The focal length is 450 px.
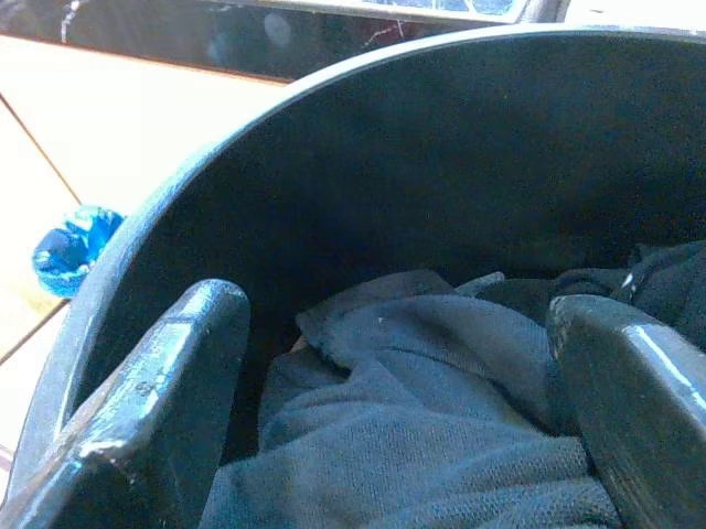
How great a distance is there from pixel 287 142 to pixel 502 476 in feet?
0.431

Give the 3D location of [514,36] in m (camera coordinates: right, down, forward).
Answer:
(0.062, -0.090, 0.176)

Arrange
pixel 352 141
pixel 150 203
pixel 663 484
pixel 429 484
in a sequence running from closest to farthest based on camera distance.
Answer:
pixel 663 484 → pixel 429 484 → pixel 150 203 → pixel 352 141

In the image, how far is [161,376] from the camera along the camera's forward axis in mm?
65

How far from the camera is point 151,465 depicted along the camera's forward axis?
0.058 metres

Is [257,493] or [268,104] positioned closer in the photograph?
[257,493]

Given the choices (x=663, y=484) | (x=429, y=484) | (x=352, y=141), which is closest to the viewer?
(x=663, y=484)

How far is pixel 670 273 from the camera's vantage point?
173 millimetres

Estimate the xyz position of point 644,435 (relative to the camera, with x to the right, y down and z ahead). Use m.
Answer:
(0.045, 0.027, 0.070)

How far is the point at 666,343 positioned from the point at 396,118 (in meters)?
0.145

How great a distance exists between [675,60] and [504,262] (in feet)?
0.381

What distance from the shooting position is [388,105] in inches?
7.25

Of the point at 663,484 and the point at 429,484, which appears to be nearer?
the point at 663,484

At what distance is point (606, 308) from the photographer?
0.086 m

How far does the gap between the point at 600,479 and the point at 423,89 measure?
0.152 metres

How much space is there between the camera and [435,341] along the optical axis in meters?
0.162

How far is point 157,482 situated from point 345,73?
154 mm

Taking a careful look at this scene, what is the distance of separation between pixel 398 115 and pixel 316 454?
13.9 centimetres

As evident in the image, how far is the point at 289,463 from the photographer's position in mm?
109

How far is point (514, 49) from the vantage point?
0.178 metres

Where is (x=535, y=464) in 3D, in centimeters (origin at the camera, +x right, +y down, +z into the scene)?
(3.6, 4.0, 9.0)

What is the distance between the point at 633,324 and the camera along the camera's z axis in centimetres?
7.6

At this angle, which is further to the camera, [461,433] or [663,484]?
[461,433]
